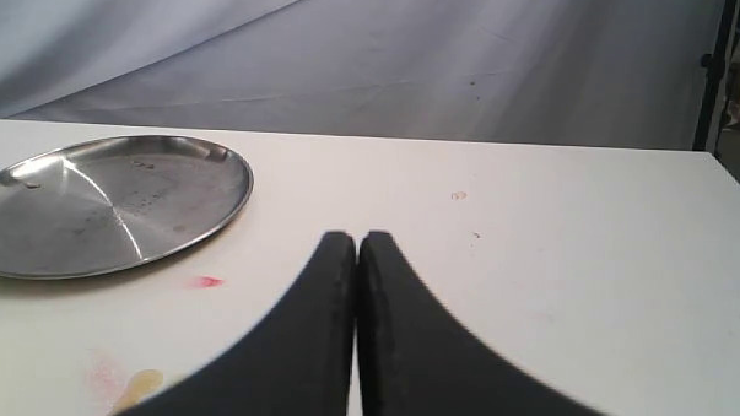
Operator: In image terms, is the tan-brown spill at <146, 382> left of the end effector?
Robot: yes
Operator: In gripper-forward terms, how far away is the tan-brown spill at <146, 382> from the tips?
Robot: approx. 204 mm
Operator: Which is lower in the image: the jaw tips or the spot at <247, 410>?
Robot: the spot at <247, 410>
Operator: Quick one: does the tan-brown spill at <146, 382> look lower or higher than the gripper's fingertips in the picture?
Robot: lower
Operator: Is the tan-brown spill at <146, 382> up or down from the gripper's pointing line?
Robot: down
